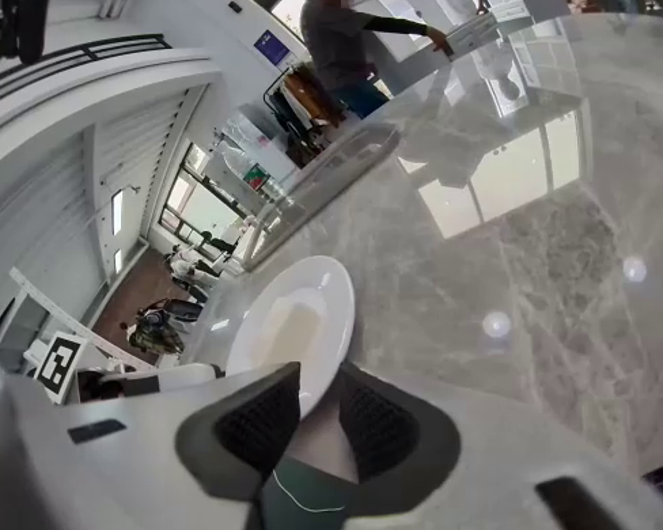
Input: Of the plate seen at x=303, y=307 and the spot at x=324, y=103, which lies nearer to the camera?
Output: The plate seen at x=303, y=307.
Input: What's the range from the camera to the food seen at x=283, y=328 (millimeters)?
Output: About 152mm.
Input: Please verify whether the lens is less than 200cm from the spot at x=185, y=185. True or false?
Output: False.
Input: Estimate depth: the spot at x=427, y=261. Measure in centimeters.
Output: About 12.3cm.
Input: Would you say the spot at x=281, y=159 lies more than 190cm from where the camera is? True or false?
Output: True.
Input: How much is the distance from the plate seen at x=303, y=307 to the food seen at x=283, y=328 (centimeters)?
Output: About 2.4cm.
